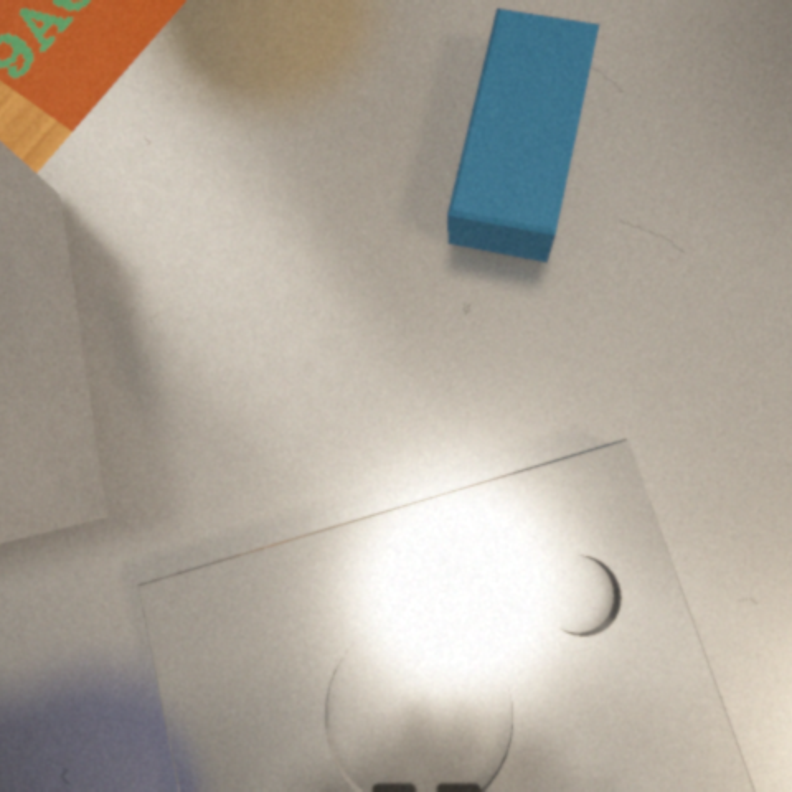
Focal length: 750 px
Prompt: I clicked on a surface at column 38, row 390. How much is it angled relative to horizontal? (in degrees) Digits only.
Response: 90

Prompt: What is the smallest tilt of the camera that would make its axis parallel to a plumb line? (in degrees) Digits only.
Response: 13

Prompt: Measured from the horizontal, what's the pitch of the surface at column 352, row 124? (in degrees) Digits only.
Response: 0

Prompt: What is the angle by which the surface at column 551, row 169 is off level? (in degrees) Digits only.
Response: 0

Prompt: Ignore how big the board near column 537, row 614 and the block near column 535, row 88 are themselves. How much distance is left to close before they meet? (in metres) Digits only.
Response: 0.048

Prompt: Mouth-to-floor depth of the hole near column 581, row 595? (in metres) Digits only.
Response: 0.009

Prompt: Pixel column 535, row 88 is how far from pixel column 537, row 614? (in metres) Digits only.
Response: 0.119

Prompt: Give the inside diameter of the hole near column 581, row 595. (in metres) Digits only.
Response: 0.016

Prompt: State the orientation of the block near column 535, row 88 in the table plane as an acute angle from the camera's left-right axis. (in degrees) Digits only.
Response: 77

